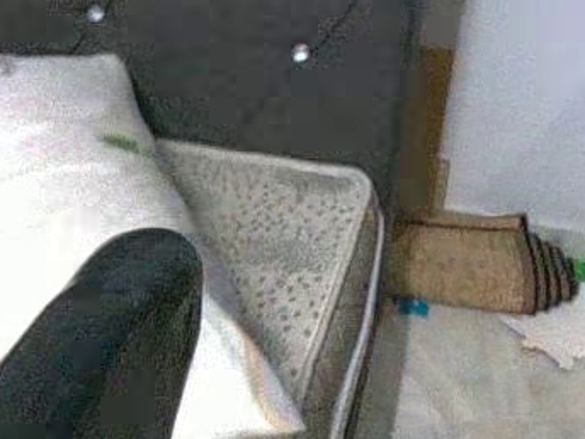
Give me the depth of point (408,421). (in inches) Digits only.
40.2
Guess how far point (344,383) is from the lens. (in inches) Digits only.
27.0
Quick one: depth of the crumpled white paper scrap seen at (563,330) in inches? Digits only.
45.8
